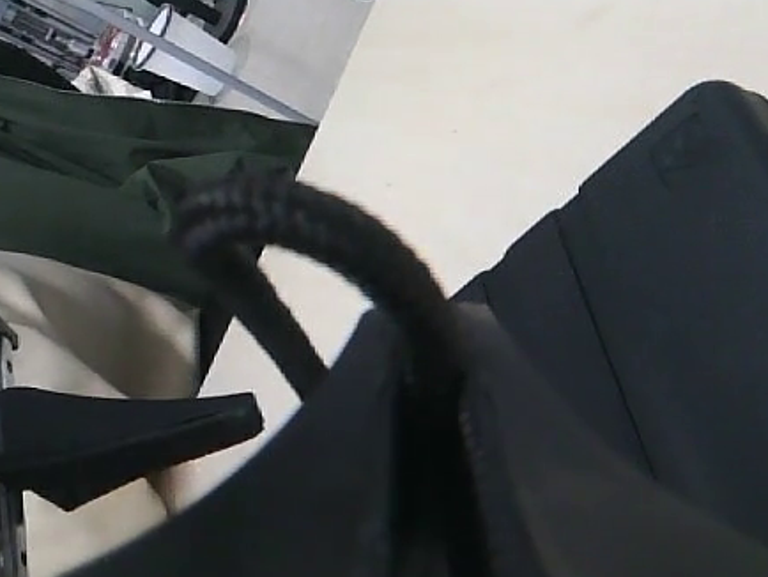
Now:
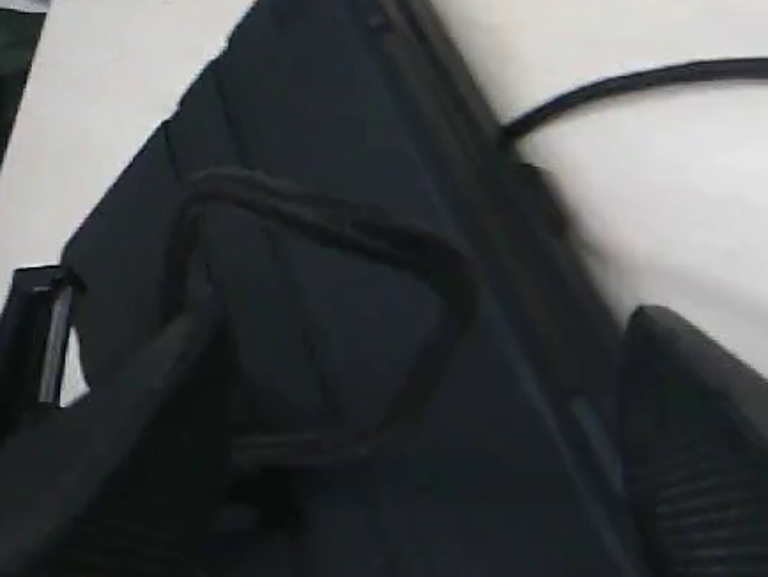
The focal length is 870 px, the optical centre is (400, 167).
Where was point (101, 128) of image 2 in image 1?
hidden
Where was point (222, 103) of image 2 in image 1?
[568, 261]
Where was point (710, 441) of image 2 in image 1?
on the gripper
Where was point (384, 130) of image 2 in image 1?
out of view
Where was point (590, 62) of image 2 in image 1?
out of view
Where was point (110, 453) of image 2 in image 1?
on the gripper
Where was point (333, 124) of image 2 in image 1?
[746, 316]
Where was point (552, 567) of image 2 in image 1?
out of view
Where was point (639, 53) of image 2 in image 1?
out of view
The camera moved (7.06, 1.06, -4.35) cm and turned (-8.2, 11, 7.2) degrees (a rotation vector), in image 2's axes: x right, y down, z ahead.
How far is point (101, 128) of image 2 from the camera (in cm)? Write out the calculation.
Match in image 1: hidden, so can't triangulate
Depth ≈ 54.7 cm
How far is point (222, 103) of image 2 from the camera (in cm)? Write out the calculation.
Match in image 1: (568, 261)
Lens distortion: small
Corrected for the turn = (568, 261) rotated by (8.2, -11, -7.2) degrees = (401, 125)
Disparity in x = 401 - 222 = 179 px
Pixels from centre = 401 - 400 = 1 px
Depth = (focal length × move right - pixels from centre × move ahead) / disparity = (870 × 7.06 - 1 × (-4.35)) / 179 = (6142.2 - (-4.35)) / 179 = 6146.55 / 179 = 34.3 cm
